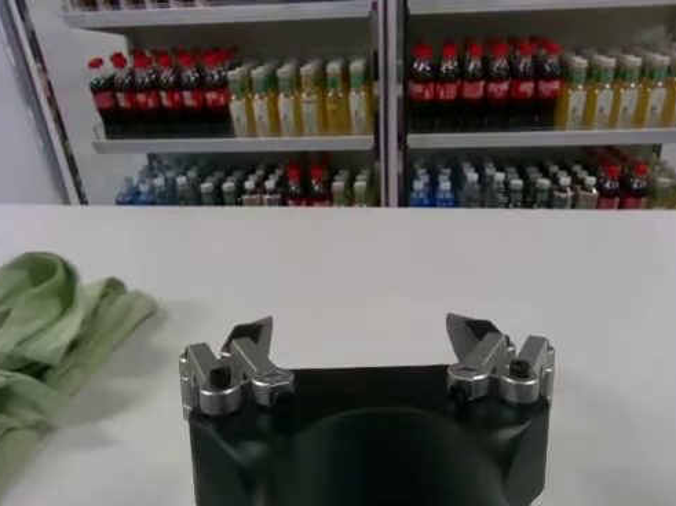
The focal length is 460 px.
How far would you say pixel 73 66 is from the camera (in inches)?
68.52

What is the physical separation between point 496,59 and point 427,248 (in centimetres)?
99.8

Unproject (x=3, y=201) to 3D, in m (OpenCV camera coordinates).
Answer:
(-1.656, -0.255, 2.382)

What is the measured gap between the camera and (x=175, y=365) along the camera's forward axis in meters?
0.344

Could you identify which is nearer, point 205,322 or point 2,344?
point 2,344

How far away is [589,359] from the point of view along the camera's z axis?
311 mm

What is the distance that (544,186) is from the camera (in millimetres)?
1341

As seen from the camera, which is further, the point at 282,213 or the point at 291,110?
the point at 291,110

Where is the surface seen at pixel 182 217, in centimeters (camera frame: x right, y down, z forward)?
(-20.4, -4.6, 61.8)

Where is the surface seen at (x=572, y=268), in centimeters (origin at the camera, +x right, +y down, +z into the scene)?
(22.8, 1.5, 42.9)

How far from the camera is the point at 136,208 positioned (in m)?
0.662

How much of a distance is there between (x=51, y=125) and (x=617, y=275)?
8.060ft

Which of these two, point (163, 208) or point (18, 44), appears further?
point (18, 44)

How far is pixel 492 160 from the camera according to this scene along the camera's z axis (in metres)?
1.528

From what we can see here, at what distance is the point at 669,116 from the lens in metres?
1.229

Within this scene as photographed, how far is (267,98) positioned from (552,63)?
0.822m

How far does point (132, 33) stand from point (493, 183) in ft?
4.441

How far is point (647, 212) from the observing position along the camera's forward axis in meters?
0.539

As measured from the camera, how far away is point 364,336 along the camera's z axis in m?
0.359

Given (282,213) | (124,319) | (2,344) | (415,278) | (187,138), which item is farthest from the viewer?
(187,138)

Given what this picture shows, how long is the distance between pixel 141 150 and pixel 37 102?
106.9 centimetres

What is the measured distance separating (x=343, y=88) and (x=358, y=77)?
5.7 centimetres

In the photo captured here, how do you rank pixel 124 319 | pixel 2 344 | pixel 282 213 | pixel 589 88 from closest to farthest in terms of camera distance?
pixel 2 344
pixel 124 319
pixel 282 213
pixel 589 88
